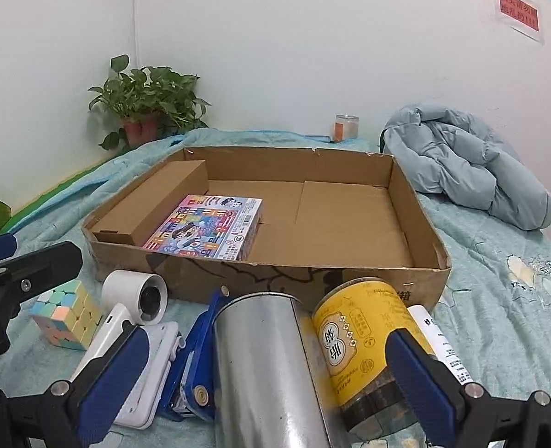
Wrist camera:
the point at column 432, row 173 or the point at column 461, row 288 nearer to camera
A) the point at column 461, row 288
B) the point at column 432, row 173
A)

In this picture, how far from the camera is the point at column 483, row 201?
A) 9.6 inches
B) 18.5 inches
B)

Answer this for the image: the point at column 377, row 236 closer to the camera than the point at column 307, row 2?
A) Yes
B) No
A)

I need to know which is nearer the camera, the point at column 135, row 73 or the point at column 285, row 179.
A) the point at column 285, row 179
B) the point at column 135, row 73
A)

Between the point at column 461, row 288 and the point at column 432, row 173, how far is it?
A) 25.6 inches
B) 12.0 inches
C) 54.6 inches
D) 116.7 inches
B)

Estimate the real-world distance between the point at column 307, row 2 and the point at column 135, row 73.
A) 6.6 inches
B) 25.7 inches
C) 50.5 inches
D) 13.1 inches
B)

